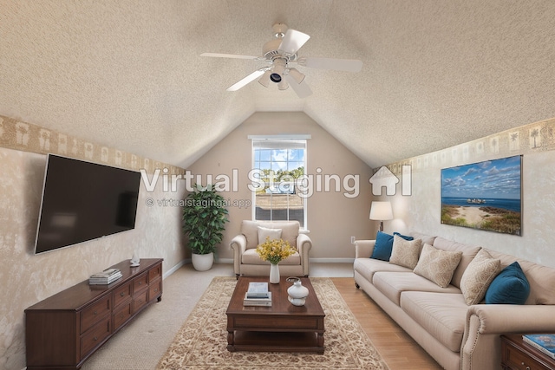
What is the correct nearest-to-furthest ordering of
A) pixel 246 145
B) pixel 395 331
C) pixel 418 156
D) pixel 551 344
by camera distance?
pixel 551 344 → pixel 395 331 → pixel 418 156 → pixel 246 145

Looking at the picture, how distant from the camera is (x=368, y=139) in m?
4.52

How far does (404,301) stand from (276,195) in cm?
347

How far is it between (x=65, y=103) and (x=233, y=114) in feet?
9.29

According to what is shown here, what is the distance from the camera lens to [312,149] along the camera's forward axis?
18.6 ft

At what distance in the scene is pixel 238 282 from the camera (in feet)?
10.7

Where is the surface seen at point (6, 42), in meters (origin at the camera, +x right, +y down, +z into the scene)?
(-1.53, -0.81, 1.55)

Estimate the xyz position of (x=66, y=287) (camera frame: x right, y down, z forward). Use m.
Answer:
(-1.91, 0.93, 2.47)

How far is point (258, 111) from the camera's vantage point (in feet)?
18.5

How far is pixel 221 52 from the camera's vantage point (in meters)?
2.99

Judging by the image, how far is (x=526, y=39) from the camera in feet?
5.55

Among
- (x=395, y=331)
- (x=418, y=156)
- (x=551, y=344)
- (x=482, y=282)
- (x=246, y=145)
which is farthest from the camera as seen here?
(x=246, y=145)

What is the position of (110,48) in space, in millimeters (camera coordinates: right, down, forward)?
(-1225, -999, 2008)

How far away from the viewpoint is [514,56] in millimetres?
1833

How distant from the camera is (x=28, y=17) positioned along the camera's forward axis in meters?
1.51

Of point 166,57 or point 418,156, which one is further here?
point 418,156

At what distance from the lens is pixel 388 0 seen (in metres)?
2.05

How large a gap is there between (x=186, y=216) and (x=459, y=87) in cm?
449

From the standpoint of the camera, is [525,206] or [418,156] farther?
[418,156]

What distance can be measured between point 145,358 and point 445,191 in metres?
3.69

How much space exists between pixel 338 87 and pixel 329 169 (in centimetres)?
228

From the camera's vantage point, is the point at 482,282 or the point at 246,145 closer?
the point at 482,282

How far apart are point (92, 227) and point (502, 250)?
3962 millimetres
